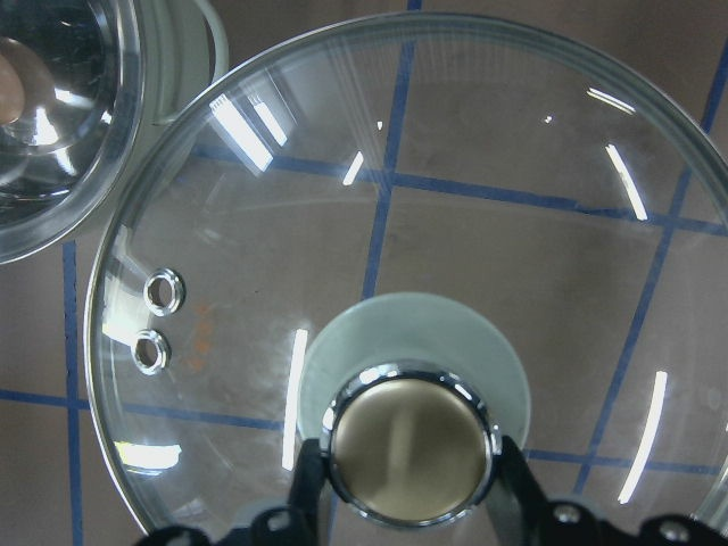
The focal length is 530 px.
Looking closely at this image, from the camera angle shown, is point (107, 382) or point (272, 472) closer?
point (107, 382)

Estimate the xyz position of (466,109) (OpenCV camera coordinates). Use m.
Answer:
(0.062, -0.103, 0.340)

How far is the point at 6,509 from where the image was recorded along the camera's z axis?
503mm

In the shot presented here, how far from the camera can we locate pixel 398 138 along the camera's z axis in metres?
0.35

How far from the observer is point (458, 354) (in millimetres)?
150

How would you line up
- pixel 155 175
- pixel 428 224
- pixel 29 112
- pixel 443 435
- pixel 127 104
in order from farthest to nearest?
pixel 428 224 → pixel 29 112 → pixel 127 104 → pixel 155 175 → pixel 443 435

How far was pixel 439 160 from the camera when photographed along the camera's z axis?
0.39 metres

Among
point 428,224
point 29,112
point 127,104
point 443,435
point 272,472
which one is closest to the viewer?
point 443,435

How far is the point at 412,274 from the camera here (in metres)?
0.44

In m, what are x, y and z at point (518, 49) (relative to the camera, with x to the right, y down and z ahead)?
(0.051, -0.076, 0.181)

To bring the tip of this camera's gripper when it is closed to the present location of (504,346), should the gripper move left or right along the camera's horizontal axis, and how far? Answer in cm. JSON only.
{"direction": "right", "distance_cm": 2.8}

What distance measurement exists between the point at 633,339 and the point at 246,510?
1.218 feet

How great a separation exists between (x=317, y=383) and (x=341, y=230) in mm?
223

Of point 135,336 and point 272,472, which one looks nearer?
point 135,336

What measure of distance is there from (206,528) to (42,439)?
358 millimetres

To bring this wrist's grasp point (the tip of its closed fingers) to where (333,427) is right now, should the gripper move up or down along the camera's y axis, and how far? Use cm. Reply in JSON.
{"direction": "up", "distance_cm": 1.9}

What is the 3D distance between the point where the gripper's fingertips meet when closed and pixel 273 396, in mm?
121

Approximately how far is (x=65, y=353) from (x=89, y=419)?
0.223 feet

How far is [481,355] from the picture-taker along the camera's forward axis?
0.15 metres

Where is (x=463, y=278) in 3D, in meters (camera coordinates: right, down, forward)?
(0.077, 0.007, 0.438)

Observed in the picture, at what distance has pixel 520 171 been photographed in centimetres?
40.8

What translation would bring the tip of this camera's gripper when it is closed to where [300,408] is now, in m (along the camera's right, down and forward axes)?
(-0.032, -0.018, -0.001)

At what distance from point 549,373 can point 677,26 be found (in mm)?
291

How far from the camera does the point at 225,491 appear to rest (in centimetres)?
22.4

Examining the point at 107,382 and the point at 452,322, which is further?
the point at 107,382

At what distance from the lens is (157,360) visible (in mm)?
216

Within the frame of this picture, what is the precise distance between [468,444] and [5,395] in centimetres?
48.6
